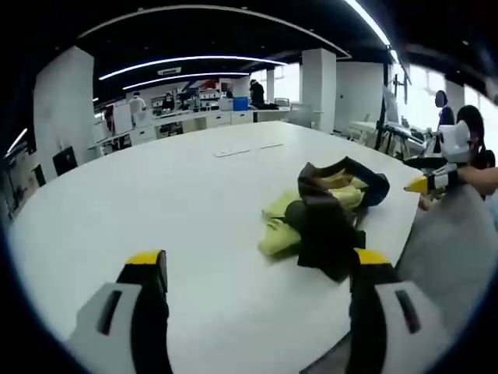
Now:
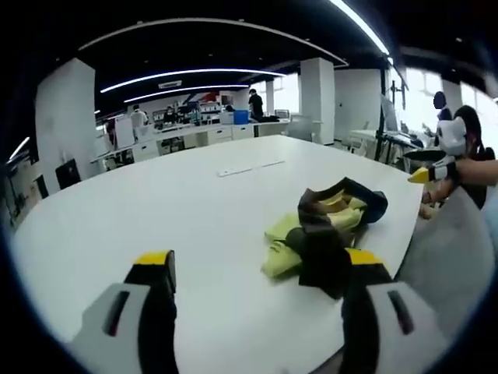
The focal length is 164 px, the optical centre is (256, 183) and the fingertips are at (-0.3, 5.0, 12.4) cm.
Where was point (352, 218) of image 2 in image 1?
[353, 196]
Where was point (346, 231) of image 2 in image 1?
[348, 209]
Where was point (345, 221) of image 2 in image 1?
[347, 198]
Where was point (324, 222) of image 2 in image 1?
[326, 195]
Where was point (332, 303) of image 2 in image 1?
[333, 285]
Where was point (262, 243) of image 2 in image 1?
[259, 220]
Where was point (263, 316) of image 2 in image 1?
[258, 299]
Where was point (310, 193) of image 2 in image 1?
[310, 168]
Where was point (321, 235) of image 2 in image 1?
[323, 207]
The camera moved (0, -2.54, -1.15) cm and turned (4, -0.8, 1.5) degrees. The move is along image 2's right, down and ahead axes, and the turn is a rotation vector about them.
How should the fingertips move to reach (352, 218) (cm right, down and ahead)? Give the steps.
Match in image 1: (353, 196)
Lens distortion: too large to triangulate
Estimated depth ≈ 23.5 cm
Right of the camera ≈ 16.0 cm
Down from the camera ≈ 5.9 cm
From the fingertips = (right, down, depth) − fingertips = (16.0, 5.9, 23.5) − (-0.3, 5.0, 12.4) = (16.3, 0.9, 11.1) cm
Between the fingers? no
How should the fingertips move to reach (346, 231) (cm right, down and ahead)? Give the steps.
Match in image 1: (348, 209)
Lens distortion: too large to triangulate
Estimated depth ≈ 23.7 cm
Right of the camera ≈ 15.2 cm
Down from the camera ≈ 8.0 cm
From the fingertips = (right, down, depth) − fingertips = (15.2, 8.0, 23.7) − (-0.3, 5.0, 12.4) = (15.5, 3.0, 11.3) cm
Between the fingers? no
